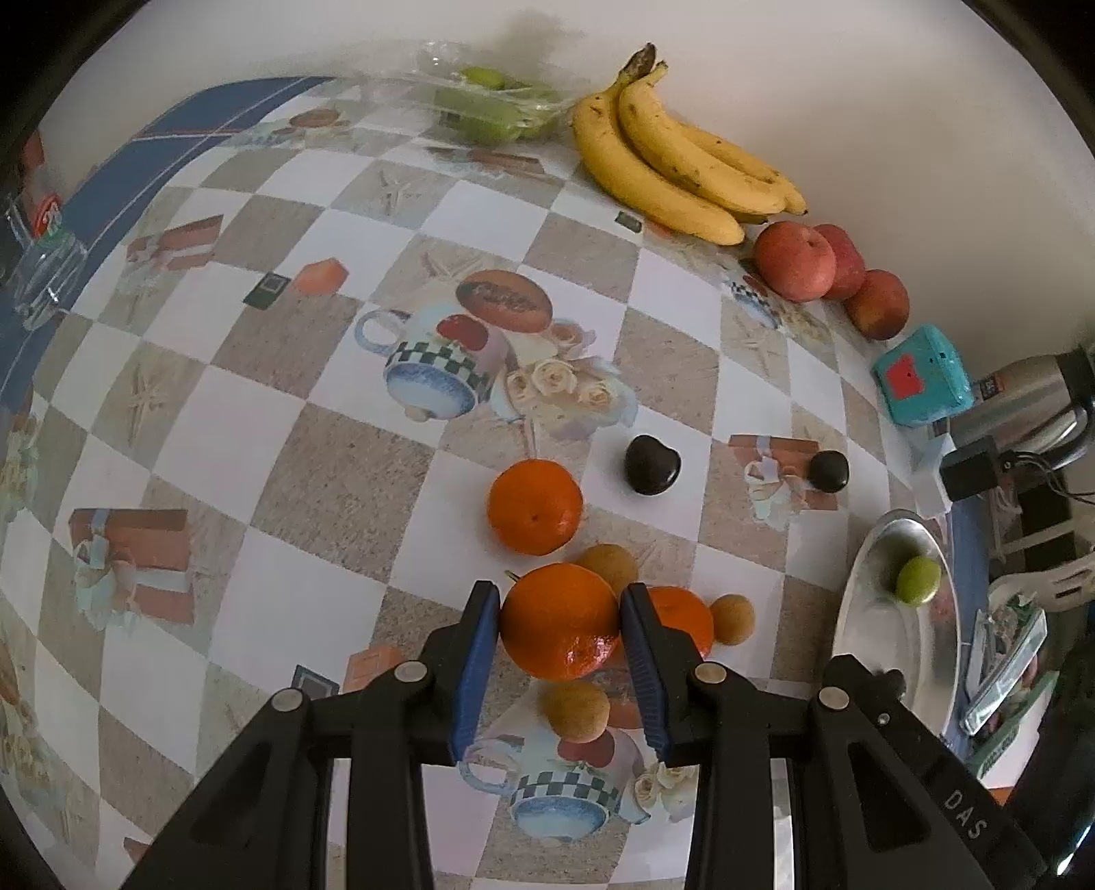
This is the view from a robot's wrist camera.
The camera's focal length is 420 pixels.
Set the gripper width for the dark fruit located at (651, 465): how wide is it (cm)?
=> Roughly 2.6 cm.
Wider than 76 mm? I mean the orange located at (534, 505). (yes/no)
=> No.
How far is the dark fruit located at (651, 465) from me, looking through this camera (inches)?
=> Roughly 7.3 in.
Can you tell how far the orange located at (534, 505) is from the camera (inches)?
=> Roughly 6.0 in.
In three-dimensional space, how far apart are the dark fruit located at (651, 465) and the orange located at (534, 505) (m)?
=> Roughly 0.062 m.
